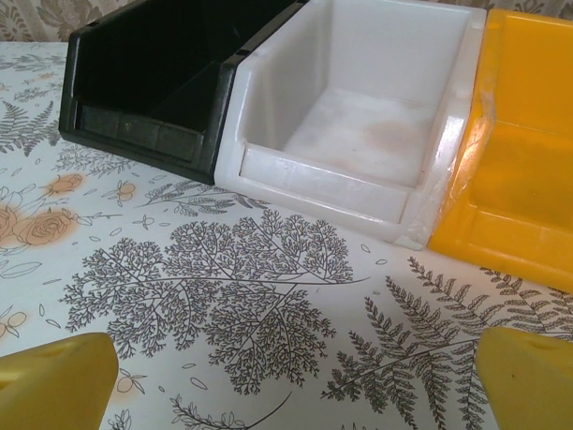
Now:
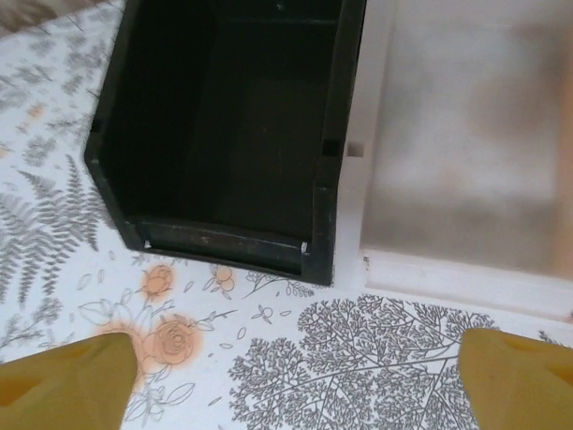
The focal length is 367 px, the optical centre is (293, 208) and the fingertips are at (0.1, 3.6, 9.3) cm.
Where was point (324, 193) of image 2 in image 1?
[225, 72]
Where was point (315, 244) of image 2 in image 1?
[208, 130]
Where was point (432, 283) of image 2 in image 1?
[293, 177]
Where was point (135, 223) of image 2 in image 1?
[78, 102]
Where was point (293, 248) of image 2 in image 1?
[190, 134]
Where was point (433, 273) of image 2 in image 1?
[295, 165]
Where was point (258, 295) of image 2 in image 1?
[148, 208]
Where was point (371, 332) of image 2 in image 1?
[235, 251]
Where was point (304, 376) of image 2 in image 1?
[155, 275]
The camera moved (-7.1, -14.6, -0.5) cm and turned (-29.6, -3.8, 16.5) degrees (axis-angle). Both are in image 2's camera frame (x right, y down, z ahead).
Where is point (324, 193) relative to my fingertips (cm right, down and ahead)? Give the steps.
In image 1: (225, 72)
Lens distortion: small
Without the rotation = (225, 72) rotated by (29.6, 3.8, -16.5) degrees = (142, -180)
Parallax in y = -180 - 193 = -373 px
Pixels from centre = -180 - 208 = -388 px
Depth = (focal length * move down - pixels from centre * move ahead) / parallax = (367 * (-14.6) - (-388) * (-0.5)) / (-373) = (-5358.2 - 194) / (-373) = -5552.2 / (-373) = 14.9 cm
Right of the camera = (x - centre x) * depth / focal length = (324 - 293) * 14.9 / 367 = 1.3 cm
Down from the camera = (y - centre y) * depth / focal length = (193 - 208) * 14.9 / 367 = -0.6 cm
From the fingertips = (right, down, depth) - fingertips = (1.3, -0.6, 14.9) - (0.1, 3.6, 9.3) = (1.2, -4.2, 5.6) cm
Is that point where the fingertips would close? no
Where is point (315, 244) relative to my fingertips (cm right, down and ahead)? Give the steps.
In image 1: (208, 130)
Lens distortion: small
Without the rotation = (208, 130) rotated by (29.6, 3.8, -16.5) degrees = (158, -74)
Parallax in y = -74 - 244 = -318 px
Pixels from centre = -74 - 208 = -282 px
Depth = (focal length * move down - pixels from centre * move ahead) / parallax = (367 * (-14.6) - (-282) * (-0.5)) / (-318) = (-5358.2 - 141) / (-318) = -5499.2 / (-318) = 17.3 cm
Right of the camera = (x - centre x) * depth / focal length = (315 - 293) * 17.3 / 367 = 1.0 cm
Down from the camera = (y - centre y) * depth / focal length = (244 - 208) * 17.3 / 367 = 1.7 cm
From the fingertips = (right, down, depth) - fingertips = (1.0, 1.7, 17.3) - (0.1, 3.6, 9.3) = (0.9, -1.9, 8.0) cm
Is that point where the fingertips would close? no
